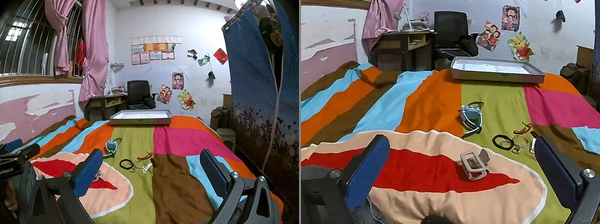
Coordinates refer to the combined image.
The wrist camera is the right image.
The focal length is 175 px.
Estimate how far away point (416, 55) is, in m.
2.52
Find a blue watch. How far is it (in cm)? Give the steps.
Position in the image: (472, 116)
Edges: (462, 120), (482, 117)
Size in the image = sqrt((482 - 462)^2 + (120 - 117)^2) = 20 px
Real size: about 5.8 cm
Depth = focal length * real size / size in the image = 175 * 5.8 / 20 = 50.8 cm
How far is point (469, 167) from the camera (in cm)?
29.8
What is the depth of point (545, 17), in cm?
222.2
